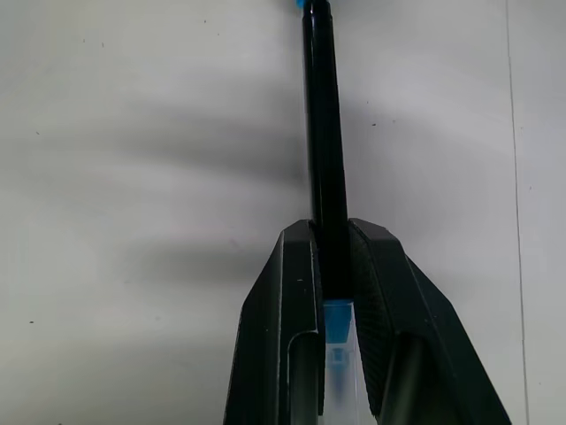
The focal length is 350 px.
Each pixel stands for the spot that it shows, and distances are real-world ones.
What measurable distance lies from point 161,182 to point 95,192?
0.076 ft

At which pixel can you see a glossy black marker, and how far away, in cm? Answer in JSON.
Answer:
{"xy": [323, 133], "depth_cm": 9.7}

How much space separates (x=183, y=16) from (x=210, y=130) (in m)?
0.051

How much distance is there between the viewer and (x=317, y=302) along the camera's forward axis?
0.206ft

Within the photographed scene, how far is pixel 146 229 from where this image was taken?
0.130 metres

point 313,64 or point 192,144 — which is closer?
point 313,64

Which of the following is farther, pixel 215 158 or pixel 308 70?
pixel 215 158

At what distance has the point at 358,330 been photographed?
0.080 metres

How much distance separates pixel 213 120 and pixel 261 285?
0.310 ft

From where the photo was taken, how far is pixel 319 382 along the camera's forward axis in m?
0.064

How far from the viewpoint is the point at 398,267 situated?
6.9 centimetres

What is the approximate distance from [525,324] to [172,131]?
0.769 feet

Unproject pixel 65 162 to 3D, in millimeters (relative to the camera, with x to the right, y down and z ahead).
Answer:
(-75, -18, 123)

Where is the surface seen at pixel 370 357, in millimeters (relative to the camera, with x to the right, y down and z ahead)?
(19, 29, 70)

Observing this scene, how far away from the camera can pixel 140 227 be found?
0.129 meters

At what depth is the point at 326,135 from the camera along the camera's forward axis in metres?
0.097

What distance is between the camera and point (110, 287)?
0.122m
